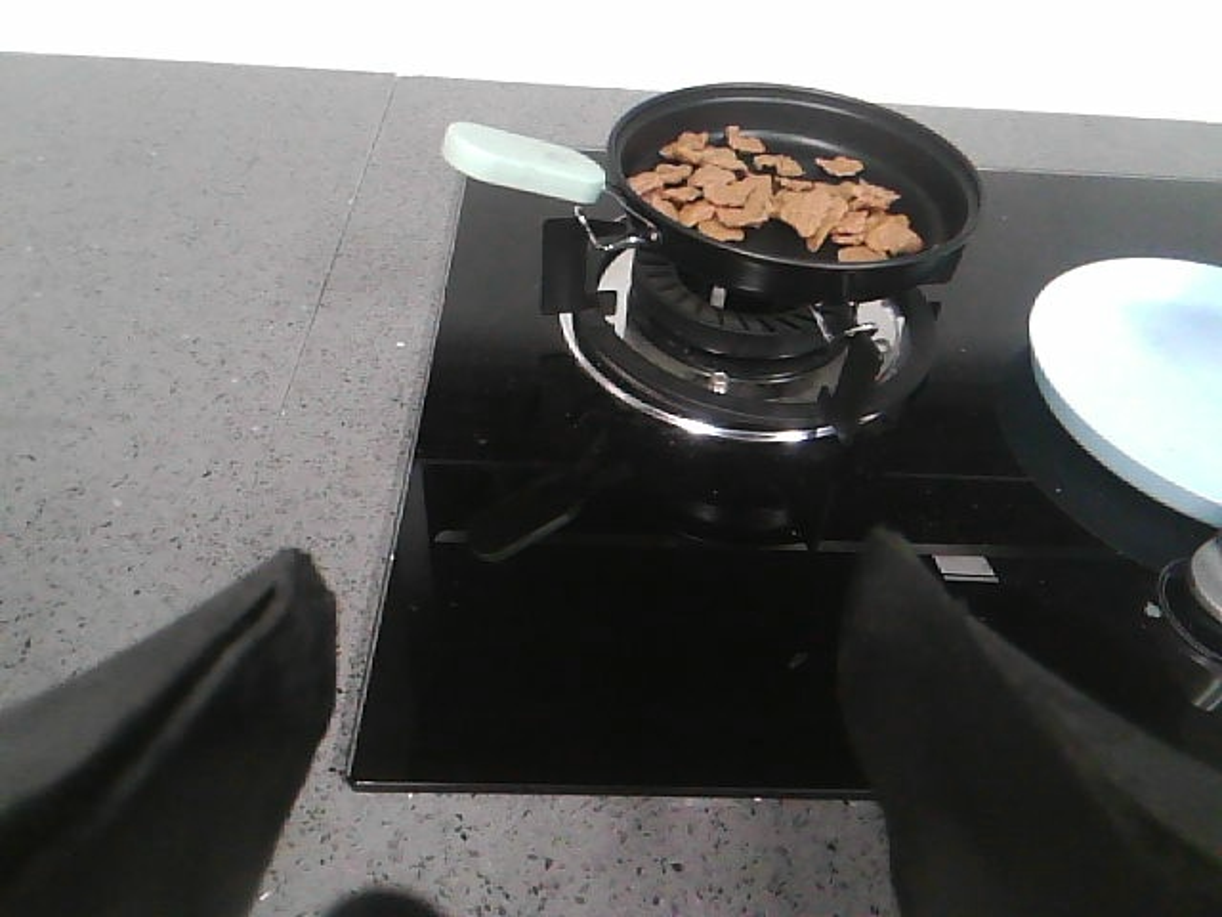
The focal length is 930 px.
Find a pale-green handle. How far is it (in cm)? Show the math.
Pixel: (499, 157)
Edge pixels: (443, 142), (603, 185)
Size in pixels = √((603 - 443)² + (185 - 142)²) = 166 px
True size ≈ 6.3 cm
Depth = focal length × true size / size in pixels = 930 × 6.3 / 166 = 35.3 cm
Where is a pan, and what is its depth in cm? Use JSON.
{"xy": [804, 125], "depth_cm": 47.7}
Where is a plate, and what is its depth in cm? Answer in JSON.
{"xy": [1127, 329], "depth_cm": 48.1}
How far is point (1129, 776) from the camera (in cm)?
7.2
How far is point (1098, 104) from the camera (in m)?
0.692
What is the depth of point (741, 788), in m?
0.297
